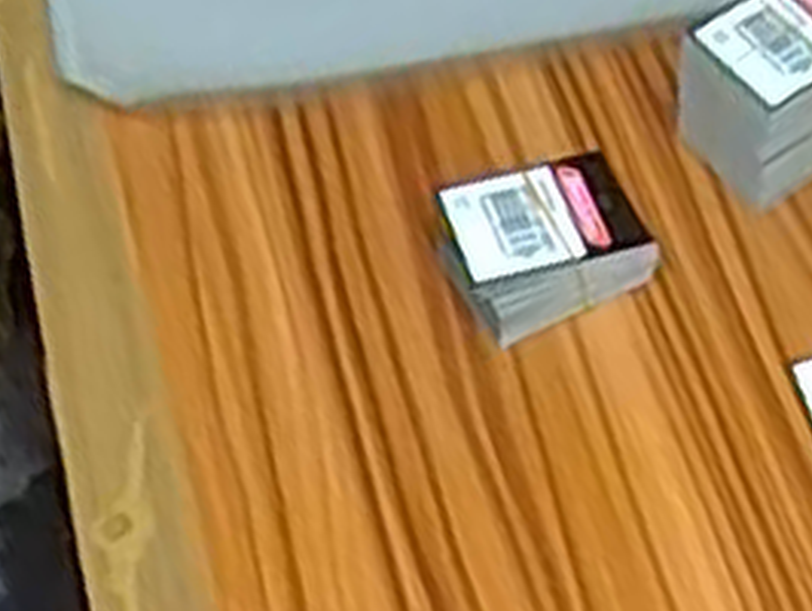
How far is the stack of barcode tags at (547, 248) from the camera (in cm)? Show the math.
Opposite edges: (451, 281), (630, 200)
True span ≈ 5.6 cm
Span in pixels = √((630 - 451)² + (281 - 200)²) = 196 px
Focal length ≈ 1780 px
Distance = focal length · true span / span in pixels = 1780 · 5.6 / 196 = 50.9 cm
